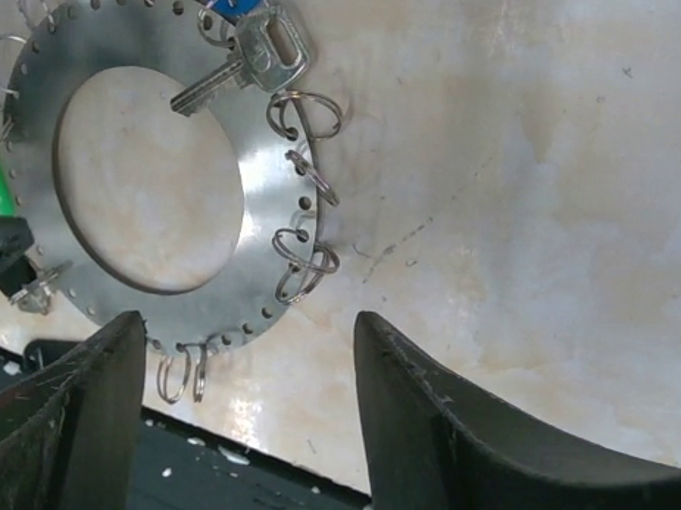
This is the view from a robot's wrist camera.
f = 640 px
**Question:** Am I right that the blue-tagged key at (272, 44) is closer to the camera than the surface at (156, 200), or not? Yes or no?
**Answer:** Yes

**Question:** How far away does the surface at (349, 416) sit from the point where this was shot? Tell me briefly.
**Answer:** Around 22.9 cm.

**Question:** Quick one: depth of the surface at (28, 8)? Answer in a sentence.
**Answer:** It's about 22.6 cm away.

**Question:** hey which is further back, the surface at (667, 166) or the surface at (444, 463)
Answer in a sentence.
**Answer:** The surface at (667, 166) is deeper.

